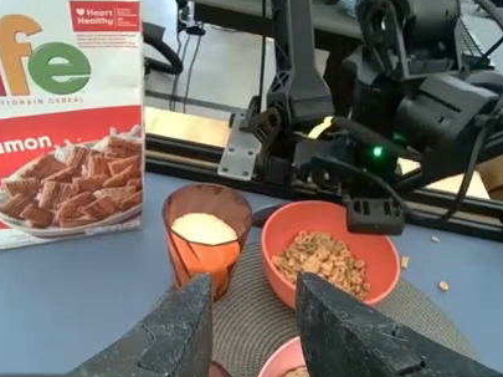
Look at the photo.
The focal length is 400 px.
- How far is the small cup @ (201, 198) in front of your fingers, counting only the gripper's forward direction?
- 12.4 in
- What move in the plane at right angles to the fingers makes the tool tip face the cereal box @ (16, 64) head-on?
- Left by 7.2 in and up by 2.6 in
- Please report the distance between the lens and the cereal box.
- 12.9 in
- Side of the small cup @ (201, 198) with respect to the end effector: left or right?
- Left
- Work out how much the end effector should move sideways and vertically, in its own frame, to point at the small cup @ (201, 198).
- Left by 1.5 in and down by 2.7 in
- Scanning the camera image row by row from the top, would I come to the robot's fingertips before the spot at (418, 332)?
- Yes
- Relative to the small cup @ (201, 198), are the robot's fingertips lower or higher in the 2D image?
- Lower
